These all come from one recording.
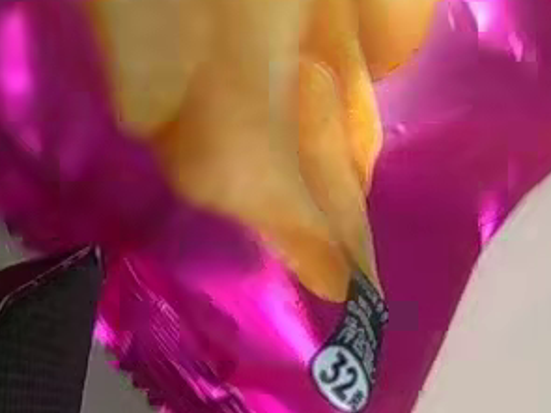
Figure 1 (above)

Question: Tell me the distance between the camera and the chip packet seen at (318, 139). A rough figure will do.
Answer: 102 mm from the camera.

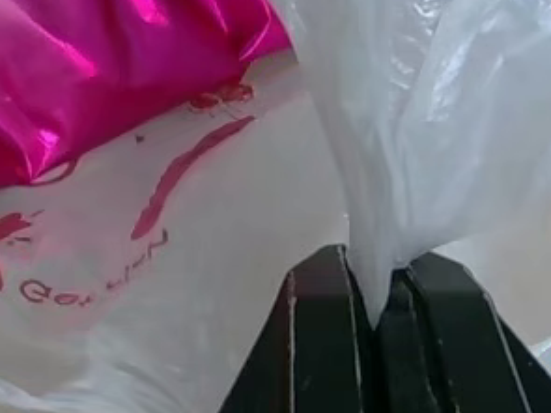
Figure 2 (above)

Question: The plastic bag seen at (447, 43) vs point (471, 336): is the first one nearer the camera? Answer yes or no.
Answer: no

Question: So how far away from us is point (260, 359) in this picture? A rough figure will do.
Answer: About 69 mm from the camera.

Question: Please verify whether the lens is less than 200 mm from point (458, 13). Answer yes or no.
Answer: yes

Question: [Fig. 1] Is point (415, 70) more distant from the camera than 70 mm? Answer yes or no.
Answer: yes

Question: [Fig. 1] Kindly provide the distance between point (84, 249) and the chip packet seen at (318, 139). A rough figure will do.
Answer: About 35 mm.

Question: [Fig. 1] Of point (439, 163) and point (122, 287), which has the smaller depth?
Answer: Point (122, 287), by the look of it.

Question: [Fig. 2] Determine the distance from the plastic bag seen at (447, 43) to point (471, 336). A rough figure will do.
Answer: The distance is about 45 mm.

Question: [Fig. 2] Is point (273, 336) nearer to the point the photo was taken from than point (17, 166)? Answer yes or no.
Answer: yes

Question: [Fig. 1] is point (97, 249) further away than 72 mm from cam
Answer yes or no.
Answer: yes

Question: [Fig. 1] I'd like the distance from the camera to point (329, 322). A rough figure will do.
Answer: Depth: 102 mm.

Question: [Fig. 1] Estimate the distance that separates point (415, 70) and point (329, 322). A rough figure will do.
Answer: roughly 55 mm

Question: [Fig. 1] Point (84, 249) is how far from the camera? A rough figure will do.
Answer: Close to 91 mm.

